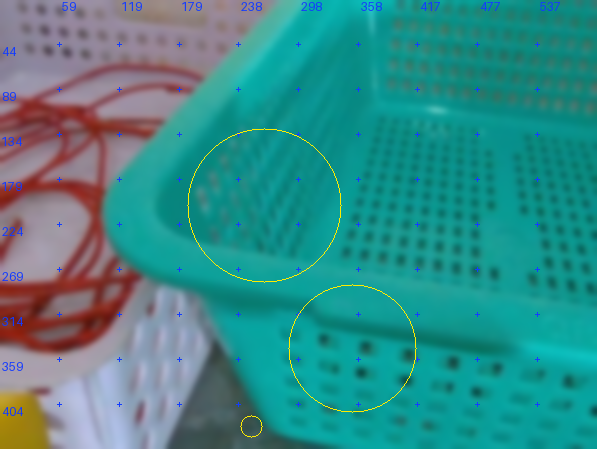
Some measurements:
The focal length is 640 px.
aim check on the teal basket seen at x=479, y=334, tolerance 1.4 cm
no
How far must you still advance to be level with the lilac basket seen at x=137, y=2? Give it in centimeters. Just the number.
38.0
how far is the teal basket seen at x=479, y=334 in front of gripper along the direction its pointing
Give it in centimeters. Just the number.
3.7
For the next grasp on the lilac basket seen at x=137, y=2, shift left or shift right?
left
